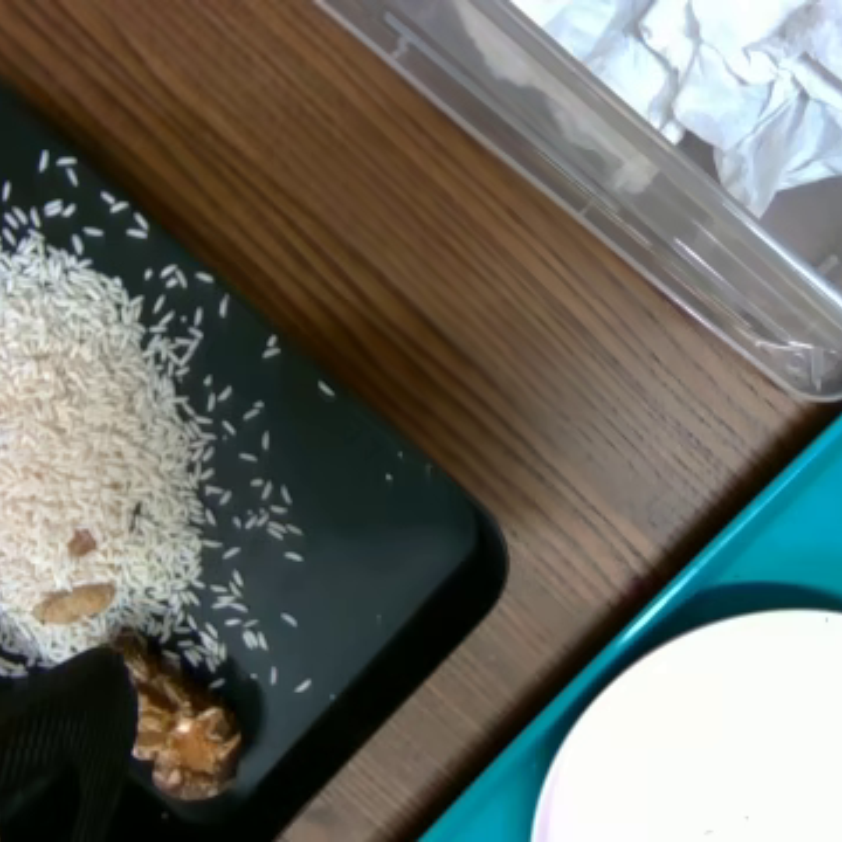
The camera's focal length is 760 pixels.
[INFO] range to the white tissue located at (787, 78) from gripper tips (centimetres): 20.9
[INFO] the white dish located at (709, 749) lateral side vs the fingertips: right
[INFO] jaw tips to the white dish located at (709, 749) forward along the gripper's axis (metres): 0.137
